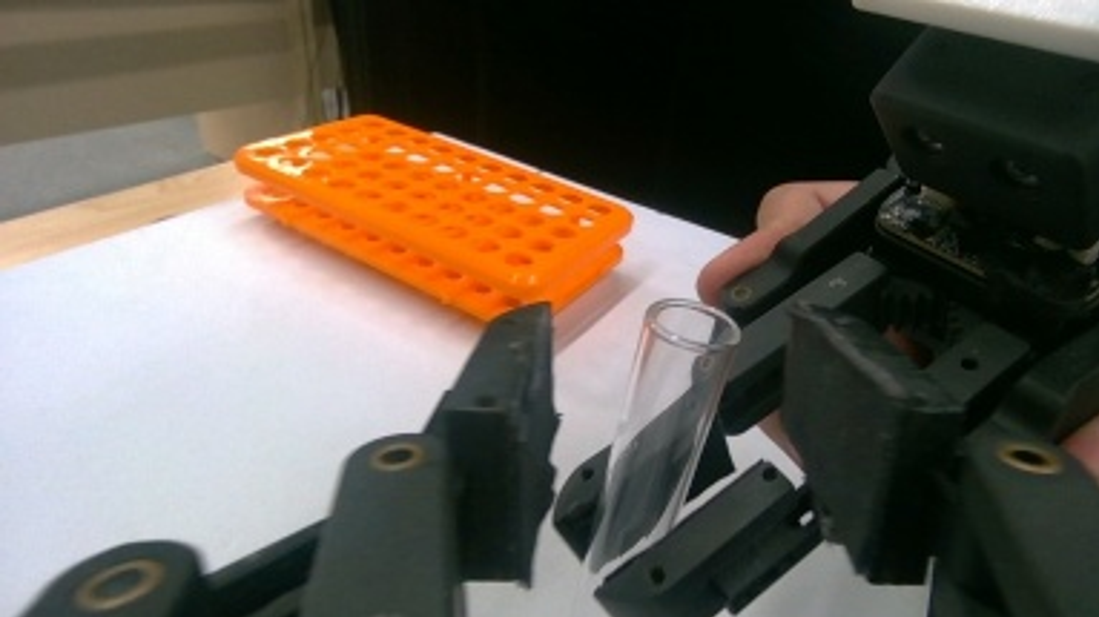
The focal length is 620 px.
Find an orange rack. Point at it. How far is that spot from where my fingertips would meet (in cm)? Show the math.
Where the fingertips would meet: at (665, 379), depth ≈ 11.2 cm
Orange rack: at (492, 236), depth ≈ 35.6 cm
Forward = object depth - fingertip depth = 35.6 - 11.2 = 24.4 cm
Right of the fingertips ≈ -7.6 cm
Down from the fingertips ≈ -6.7 cm
Total distance = sqrt(forward^2 + right^2 + down^2) = sqrt(24.4^2 + (-7.6)^2 + (-6.7)^2) = 26.4 cm
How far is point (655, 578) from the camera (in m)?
0.108
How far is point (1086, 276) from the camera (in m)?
0.112
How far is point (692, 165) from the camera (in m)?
1.076
